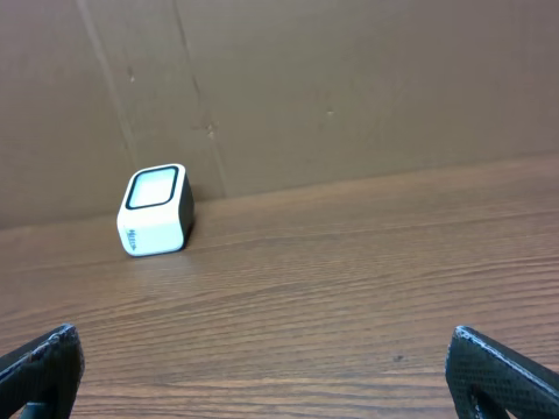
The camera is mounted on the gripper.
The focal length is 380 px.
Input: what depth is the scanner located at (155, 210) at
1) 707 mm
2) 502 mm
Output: 2)
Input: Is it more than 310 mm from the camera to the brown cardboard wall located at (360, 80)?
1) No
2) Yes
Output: 2)
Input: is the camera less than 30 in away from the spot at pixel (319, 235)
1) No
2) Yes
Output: 2)
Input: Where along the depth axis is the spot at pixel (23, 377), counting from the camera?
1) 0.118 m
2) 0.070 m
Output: 2)
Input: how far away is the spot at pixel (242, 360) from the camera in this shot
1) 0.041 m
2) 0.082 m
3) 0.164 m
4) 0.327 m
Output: 4)
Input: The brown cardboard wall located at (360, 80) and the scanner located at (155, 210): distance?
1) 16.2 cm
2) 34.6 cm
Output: 2)
